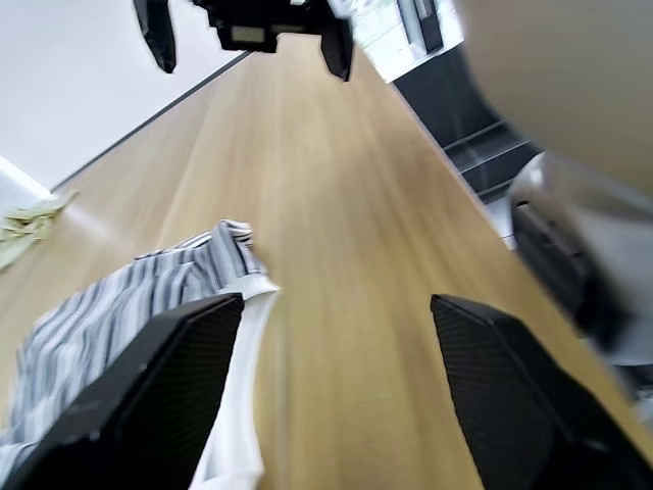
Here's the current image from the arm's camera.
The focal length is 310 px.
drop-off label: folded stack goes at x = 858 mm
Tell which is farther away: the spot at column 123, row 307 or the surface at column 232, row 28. The spot at column 123, row 307.
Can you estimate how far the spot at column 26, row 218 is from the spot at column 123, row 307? About 610 millimeters.
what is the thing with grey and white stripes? It's a piece of fabric, possibly a garment.
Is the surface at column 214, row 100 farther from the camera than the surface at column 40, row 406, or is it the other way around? The surface at column 214, row 100.
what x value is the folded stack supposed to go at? 858 mm
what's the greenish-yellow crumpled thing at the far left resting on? It's resting on the wooden tabletop.
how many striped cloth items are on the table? one
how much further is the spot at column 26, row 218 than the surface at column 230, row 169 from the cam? About 270 millimeters.
